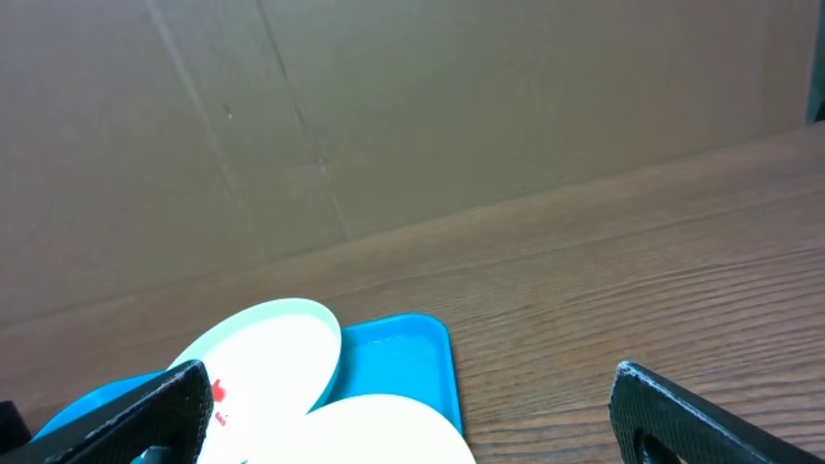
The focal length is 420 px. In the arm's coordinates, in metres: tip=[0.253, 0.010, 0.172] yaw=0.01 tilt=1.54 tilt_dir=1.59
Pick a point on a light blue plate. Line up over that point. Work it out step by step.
Light blue plate: pixel (264, 355)
Going straight down, the gripper lands: below the image
Offset right in the image ≈ -0.202 m
Offset up in the image ≈ 0.251 m
Image right, in the arm's axes = (cos(yaw), sin(yaw)) = (cos(0.01), sin(0.01)) = (1.000, 0.010)
Image up, in the arm's axes = (-sin(yaw), cos(yaw)) = (-0.010, 1.000)
Move = offset right × image right + offset up × image up = -0.202 × (1.000, 0.010) + 0.251 × (-0.010, 1.000) = (-0.205, 0.249) m
New position = tip + move = (0.253, 0.010) + (-0.205, 0.249) = (0.048, 0.259) m
Distance to move = √((-0.205)² + 0.249²) = 0.323 m
Already lined up (within 0.02 m)? 0.323 ≥ 0.02, so no
